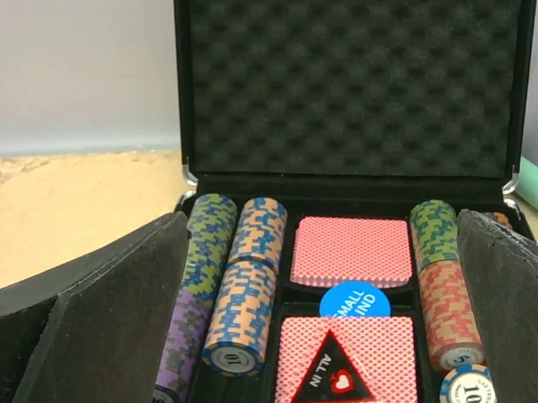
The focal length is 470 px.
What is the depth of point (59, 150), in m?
0.549
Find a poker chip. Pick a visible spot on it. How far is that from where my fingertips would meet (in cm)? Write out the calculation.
Where the fingertips would meet: pixel (317, 247), depth ~ 14.8 cm
Poker chip: pixel (239, 322), depth ~ 29.8 cm
Ahead = object depth - fingertip depth = 29.8 - 14.8 = 15.0 cm
Right of the fingertips ~ -5.1 cm
Down from the fingertips ~ 7.5 cm
Straight-line distance = sqrt(ahead**2 + right**2 + down**2) = sqrt(15.0**2 + (-5.1)**2 + 7.5**2) = 17.5 cm
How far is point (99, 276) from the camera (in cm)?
9.2
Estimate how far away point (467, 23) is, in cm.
39.1
